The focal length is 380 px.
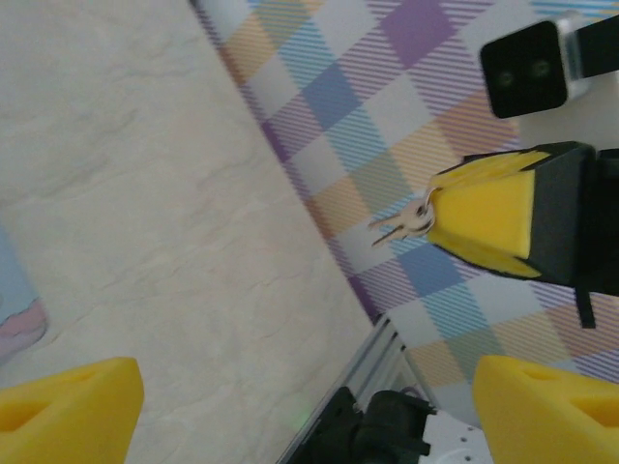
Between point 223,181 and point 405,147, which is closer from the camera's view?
point 223,181

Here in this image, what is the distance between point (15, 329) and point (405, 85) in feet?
1.925

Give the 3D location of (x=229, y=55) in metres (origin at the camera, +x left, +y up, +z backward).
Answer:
(0.148, 0.355, -0.754)

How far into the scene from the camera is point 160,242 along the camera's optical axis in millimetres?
437

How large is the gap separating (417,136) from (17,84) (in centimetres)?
53.5

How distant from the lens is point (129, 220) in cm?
41.9

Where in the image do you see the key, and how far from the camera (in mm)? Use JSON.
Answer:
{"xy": [404, 222], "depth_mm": 155}

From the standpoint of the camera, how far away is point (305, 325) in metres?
0.556

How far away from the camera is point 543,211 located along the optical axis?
149mm

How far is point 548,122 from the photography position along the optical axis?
195 millimetres

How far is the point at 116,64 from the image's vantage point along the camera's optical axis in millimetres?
502

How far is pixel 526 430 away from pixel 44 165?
0.441m

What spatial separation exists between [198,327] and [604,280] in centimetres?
37.3

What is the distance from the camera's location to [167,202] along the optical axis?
468mm

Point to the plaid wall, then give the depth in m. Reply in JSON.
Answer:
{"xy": [329, 88], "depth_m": 0.672}

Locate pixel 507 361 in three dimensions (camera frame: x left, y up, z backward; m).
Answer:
(-0.045, -0.028, -0.084)

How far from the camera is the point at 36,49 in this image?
0.423 m

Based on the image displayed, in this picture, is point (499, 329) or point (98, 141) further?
point (499, 329)

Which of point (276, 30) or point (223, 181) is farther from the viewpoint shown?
point (276, 30)
